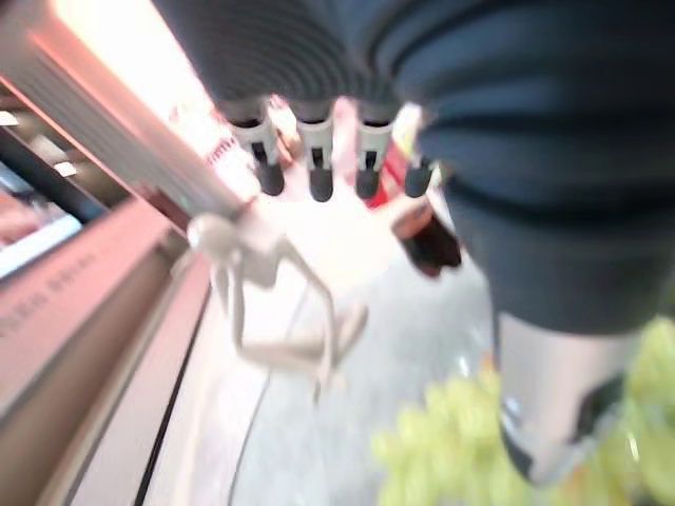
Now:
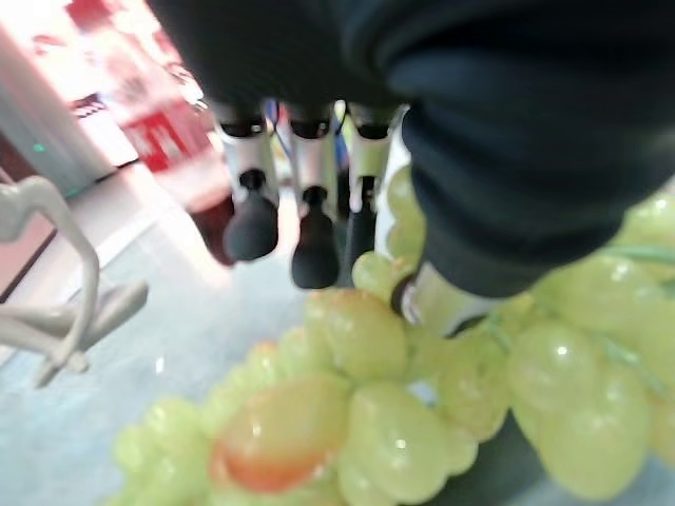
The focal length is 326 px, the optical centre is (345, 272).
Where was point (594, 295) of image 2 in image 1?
out of view
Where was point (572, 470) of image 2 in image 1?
out of view
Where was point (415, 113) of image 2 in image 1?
on the gripper
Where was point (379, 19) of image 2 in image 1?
on the gripper
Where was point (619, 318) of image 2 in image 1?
out of view
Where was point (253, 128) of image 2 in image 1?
on the gripper
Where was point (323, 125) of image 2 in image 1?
on the gripper
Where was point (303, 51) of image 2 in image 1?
on the gripper
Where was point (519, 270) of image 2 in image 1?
on the gripper
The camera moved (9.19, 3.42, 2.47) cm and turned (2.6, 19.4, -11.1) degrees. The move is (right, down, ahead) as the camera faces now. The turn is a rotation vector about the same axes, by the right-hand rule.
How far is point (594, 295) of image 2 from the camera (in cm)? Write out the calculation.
In image 1: out of view, so can't triangulate
Depth by eye ≈ 10.2 cm
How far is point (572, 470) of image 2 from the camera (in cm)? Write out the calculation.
In image 1: out of view, so can't triangulate
Depth by eye ≈ 9.6 cm
